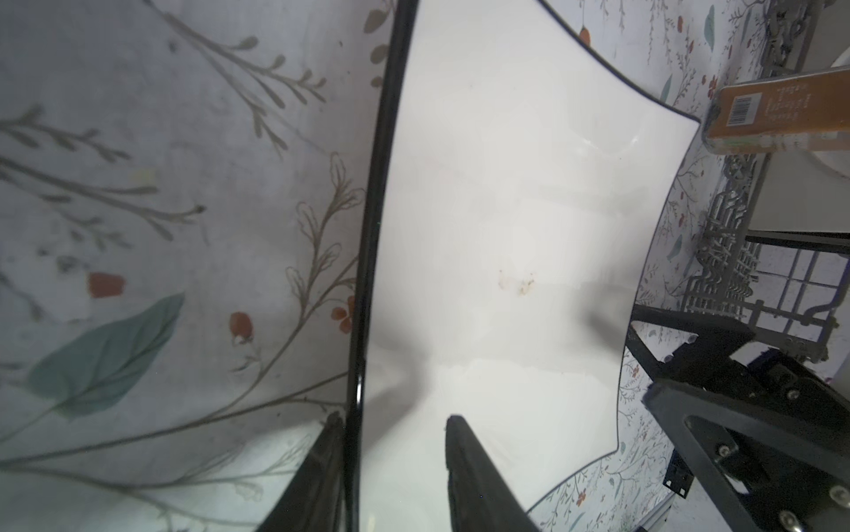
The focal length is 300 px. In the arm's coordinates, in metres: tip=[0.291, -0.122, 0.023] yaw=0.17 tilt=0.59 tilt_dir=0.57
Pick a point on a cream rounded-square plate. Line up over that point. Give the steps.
Cream rounded-square plate: at (527, 165)
Where the gripper would land: (369, 399)
Offset right in the picture ~ 0.061 m
Offset up in the picture ~ 0.079 m
Picture right, in the arm's axes = (cos(yaw), sin(yaw)) = (cos(0.17), sin(0.17)) = (0.986, 0.169)
Picture up, in the arm's axes = (-sin(yaw), cos(yaw)) = (-0.169, 0.986)
Move = offset right * picture right + offset up * picture up = 0.061 * (0.986, 0.169) + 0.079 * (-0.169, 0.986) = (0.047, 0.088) m
Target = tip + move = (0.291, -0.122) + (0.047, 0.088) = (0.338, -0.034) m
Distance to move = sqrt(0.047**2 + 0.088**2) = 0.100 m
Lined up before the move (within 0.02 m)? 0.100 >= 0.02, so no
